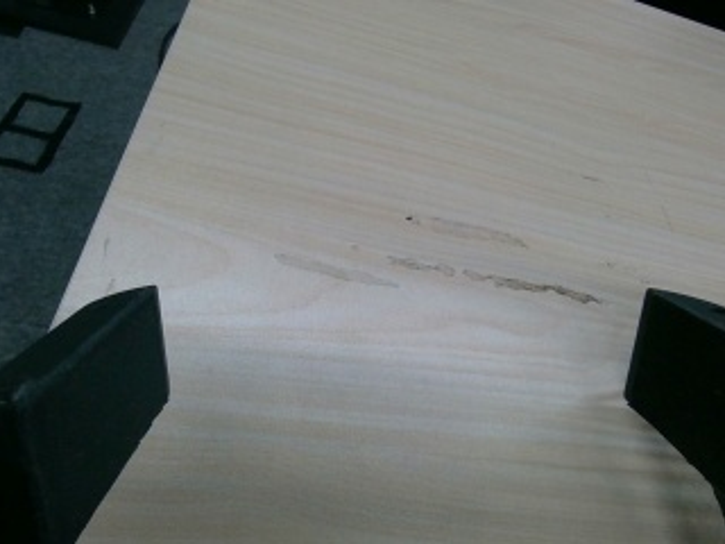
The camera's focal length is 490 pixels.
Query: The point at column 180, row 359 is it farther from camera than the point at column 66, row 393? Write 1 for yes and 0 for no.
Result: 1
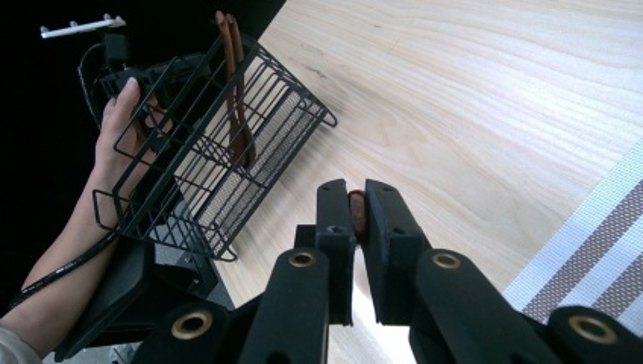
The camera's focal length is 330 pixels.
Query: The point at column 78, row 172 is it farther from camera than the point at column 184, row 263? Write 1 for yes and 0 for no.
Result: 0
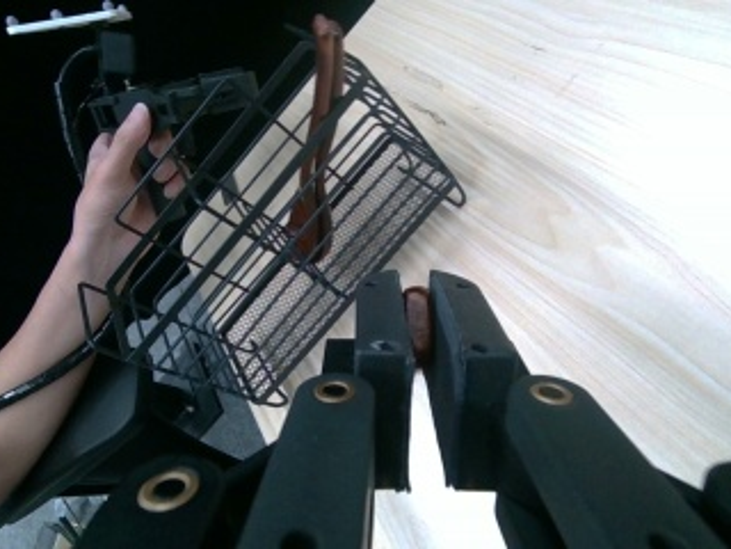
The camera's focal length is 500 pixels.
Query: The point at column 17, row 277 is it farther from camera than the point at column 684, row 257? Write 1 for yes and 0 for no.
Result: 1
